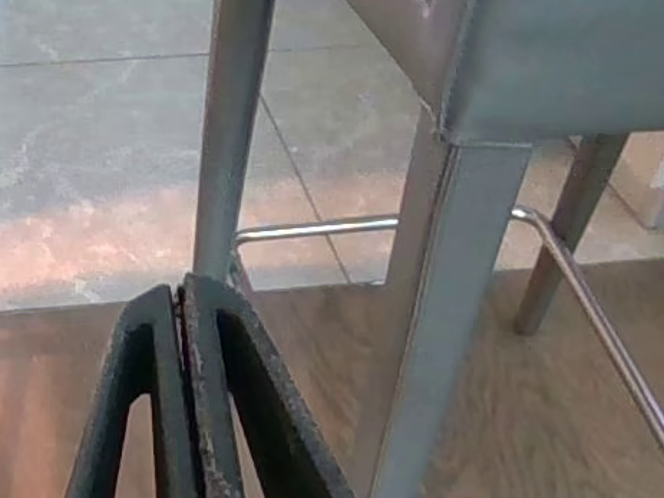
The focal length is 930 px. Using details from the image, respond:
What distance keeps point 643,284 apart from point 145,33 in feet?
2.809

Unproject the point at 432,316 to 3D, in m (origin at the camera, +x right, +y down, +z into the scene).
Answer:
(0.045, 0.033, 0.457)

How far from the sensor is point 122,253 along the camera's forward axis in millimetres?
1114

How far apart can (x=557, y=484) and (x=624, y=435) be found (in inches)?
4.22

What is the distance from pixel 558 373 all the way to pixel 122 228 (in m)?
0.531

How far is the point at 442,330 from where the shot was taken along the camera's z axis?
1.524ft

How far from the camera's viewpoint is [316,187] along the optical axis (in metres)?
1.282

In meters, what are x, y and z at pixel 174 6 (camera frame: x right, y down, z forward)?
(-0.276, -0.422, 1.643)

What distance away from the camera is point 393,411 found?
49.2 centimetres

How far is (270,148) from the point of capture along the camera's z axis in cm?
133.9

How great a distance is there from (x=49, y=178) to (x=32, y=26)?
0.445 m

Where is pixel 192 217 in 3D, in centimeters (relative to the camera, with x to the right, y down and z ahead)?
(-17.7, -4.0, 118.9)

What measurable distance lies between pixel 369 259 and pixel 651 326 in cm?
32.3

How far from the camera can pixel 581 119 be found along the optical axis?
0.421 meters

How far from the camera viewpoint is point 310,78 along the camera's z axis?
150.9 cm

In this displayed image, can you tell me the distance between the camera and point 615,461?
3.225 ft

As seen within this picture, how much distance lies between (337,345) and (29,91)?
66.6 centimetres

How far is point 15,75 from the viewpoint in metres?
1.411
